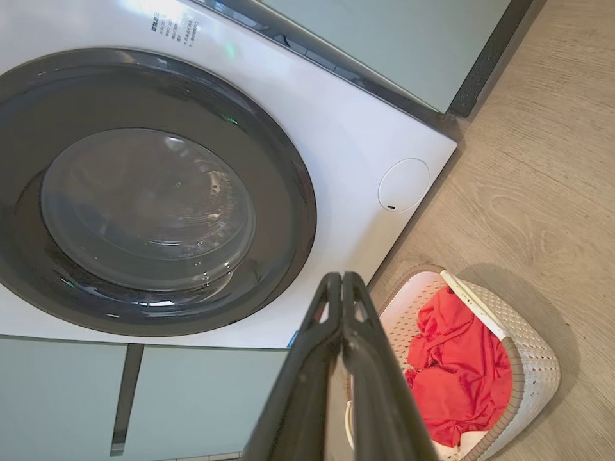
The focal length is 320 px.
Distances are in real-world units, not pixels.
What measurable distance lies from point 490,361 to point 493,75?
20.30 inches

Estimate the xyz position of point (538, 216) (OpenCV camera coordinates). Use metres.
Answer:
(0.349, -0.021, 0.445)

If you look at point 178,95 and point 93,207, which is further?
point 93,207

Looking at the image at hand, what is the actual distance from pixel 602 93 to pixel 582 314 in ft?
1.023

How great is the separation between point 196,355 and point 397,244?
1.729 feet

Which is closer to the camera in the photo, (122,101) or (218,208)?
(122,101)

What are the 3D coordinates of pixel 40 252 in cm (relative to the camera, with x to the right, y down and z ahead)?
(-40.0, 3.3, 50.0)

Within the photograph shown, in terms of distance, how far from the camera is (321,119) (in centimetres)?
49.4

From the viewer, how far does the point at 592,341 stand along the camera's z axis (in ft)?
1.147

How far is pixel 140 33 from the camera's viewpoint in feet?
1.267

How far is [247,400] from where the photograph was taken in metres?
0.920

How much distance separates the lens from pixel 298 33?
0.436m

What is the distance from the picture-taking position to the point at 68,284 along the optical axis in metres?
0.539

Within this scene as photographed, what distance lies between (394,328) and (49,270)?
0.555 m

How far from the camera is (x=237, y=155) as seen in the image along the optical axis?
47.0 centimetres

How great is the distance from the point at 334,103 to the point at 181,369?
26.62 inches

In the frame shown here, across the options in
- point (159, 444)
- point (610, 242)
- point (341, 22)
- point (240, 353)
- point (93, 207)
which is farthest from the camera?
point (159, 444)

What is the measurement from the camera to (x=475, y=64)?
0.520m

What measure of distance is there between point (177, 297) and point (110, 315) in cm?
11.0

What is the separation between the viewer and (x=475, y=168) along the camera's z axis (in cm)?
57.0

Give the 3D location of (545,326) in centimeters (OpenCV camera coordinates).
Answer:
(32.8, 13.4, 40.3)

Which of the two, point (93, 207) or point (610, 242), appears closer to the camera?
point (610, 242)

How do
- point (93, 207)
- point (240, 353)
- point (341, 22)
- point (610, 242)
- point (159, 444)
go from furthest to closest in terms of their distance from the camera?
1. point (159, 444)
2. point (240, 353)
3. point (93, 207)
4. point (341, 22)
5. point (610, 242)
